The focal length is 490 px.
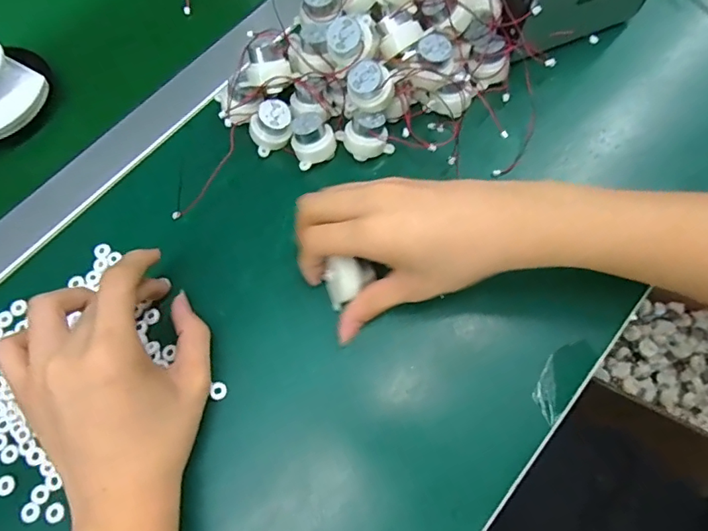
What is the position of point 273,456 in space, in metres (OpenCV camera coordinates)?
(-0.052, 0.124, 0.323)

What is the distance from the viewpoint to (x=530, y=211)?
0.289 m

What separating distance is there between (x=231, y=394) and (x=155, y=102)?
0.784ft

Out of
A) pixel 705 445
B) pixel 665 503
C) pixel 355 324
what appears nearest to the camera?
pixel 355 324

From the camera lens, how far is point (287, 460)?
1.071ft

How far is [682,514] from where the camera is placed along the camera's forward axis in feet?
1.329

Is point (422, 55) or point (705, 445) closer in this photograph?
point (422, 55)

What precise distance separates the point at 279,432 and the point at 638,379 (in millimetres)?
873

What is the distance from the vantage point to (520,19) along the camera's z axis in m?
0.366

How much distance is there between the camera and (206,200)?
0.368 metres

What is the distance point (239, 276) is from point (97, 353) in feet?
0.390

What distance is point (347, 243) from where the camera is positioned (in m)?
0.291

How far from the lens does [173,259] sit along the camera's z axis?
0.351m

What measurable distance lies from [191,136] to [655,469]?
1.575 feet

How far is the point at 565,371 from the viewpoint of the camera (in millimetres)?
324

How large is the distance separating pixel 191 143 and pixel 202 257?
9.2 cm

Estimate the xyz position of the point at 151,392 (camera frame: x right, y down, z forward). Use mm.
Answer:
(-109, 68, 268)

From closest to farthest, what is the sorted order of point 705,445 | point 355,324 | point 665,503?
point 355,324, point 665,503, point 705,445

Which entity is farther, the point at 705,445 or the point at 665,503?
the point at 705,445

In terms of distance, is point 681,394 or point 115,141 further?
point 681,394

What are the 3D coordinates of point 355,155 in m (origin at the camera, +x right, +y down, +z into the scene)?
(0.001, -0.083, 0.374)

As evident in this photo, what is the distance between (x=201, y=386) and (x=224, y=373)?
2.6cm

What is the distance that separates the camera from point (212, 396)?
31.5cm
